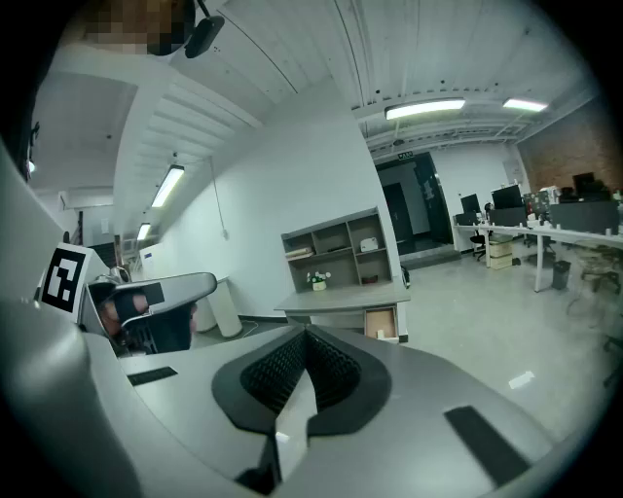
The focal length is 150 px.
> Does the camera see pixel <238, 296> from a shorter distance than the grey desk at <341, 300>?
no
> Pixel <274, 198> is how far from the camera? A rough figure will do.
130 centimeters
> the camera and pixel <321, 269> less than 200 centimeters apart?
yes
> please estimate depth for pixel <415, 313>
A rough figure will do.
134 centimeters
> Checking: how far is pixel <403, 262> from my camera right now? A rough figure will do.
286 centimeters
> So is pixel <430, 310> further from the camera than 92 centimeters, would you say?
yes
